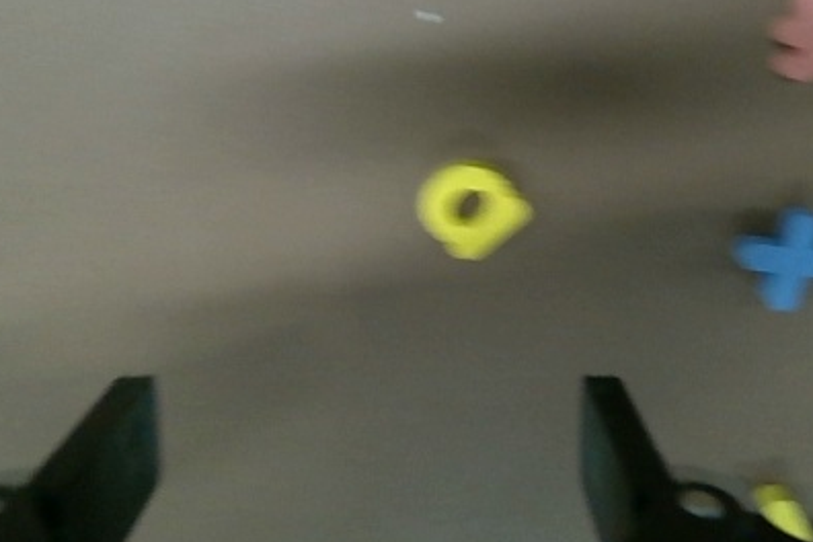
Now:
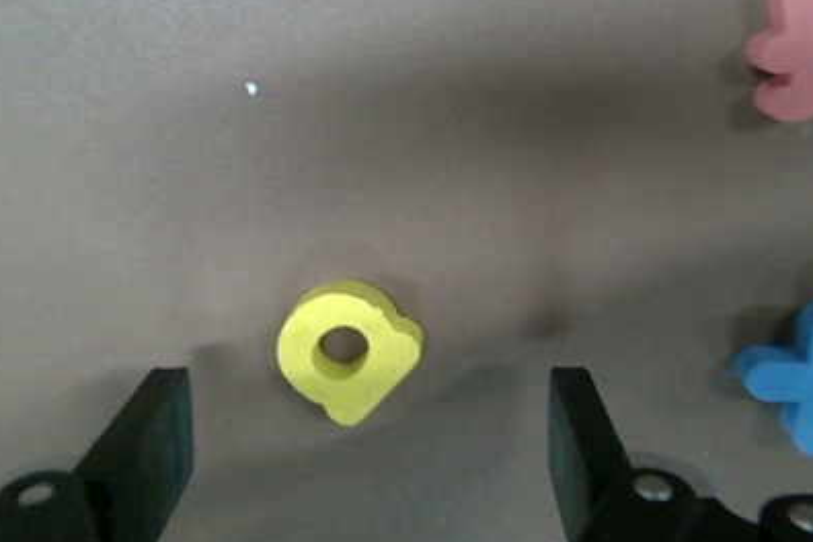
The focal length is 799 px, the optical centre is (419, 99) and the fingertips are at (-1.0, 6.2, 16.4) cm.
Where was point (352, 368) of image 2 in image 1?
[477, 220]
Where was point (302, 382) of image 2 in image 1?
[433, 227]
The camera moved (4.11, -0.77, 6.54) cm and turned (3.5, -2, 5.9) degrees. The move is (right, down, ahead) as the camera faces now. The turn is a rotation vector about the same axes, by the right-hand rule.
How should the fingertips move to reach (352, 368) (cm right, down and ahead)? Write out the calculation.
Match in image 1: (477, 220)
Lens distortion: small
With the camera's turn undone = (477, 220) rotated by (-3.5, 2, -5.9) degrees = (521, 263)
Parallax in x = 521 - 352 = 169 px
Pixels from centre = 521 - 419 = 102 px
Depth = (focal length × move right - pixels from centre × move ahead) / parallax = (799 × 4.11 - 102 × 6.54) / 169 = (3283.89 - 667.08) / 169 = 2616.81 / 169 = 15.5 cm
Right of the camera = (x - centre x) × depth / focal length = (352 - 419) × 15.5 / 799 = -1.3 cm
Down from the camera = (y - centre y) × depth / focal length = (368 - 99) × 15.5 / 799 = 5.2 cm
From the fingertips = (right, down, depth) - fingertips = (-1.3, 5.2, 15.5) - (-1.0, 6.2, 16.4) = (-0.3, -1.0, -0.9) cm
Would the fingertips close on that exact spot? maybe
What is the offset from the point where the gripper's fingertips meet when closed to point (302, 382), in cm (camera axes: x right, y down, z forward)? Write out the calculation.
Match in image 1: (433, 227)
Lens distortion: small
With the camera's turn undone = (433, 227) rotated by (-3.5, 2, -5.9) degrees = (477, 274)
Parallax in x = 477 - 302 = 175 px
Pixels from centre = 477 - 419 = 58 px
Depth = (focal length × move right - pixels from centre × move ahead) / parallax = (799 × 4.11 - 58 × 6.54) / 175 = (3283.89 - 379.32) / 175 = 2904.57 / 175 = 16.6 cm
Right of the camera = (x - centre x) × depth / focal length = (302 - 419) × 16.6 / 799 = -2.4 cm
Down from the camera = (y - centre y) × depth / focal length = (382 - 99) × 16.6 / 799 = 5.9 cm
From the fingertips = (right, down, depth) - fingertips = (-2.4, 5.9, 16.6) - (-1.0, 6.2, 16.4) = (-1.4, -0.3, 0.2) cm
Would the fingertips close on that exact spot? yes
